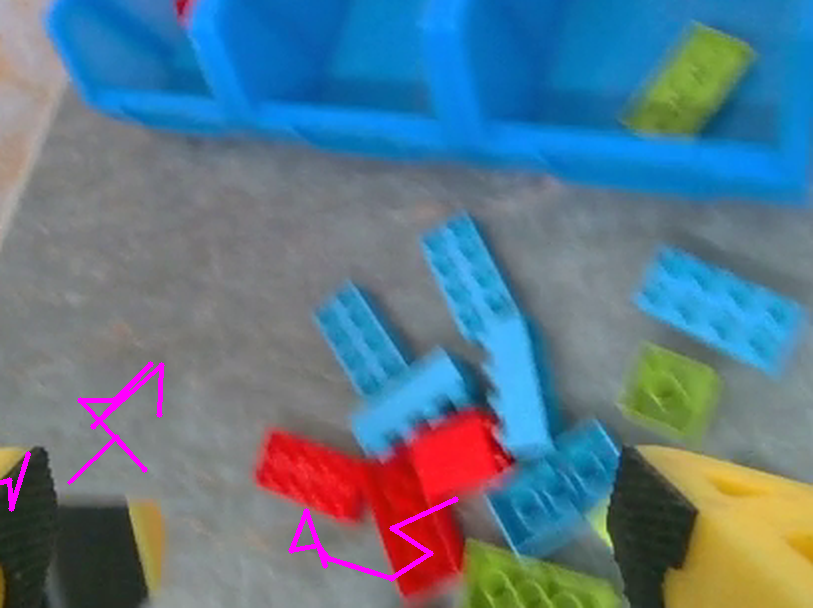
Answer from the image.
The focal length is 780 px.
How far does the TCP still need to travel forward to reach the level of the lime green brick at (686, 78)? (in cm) roughly 30.3 cm
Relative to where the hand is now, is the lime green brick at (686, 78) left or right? right
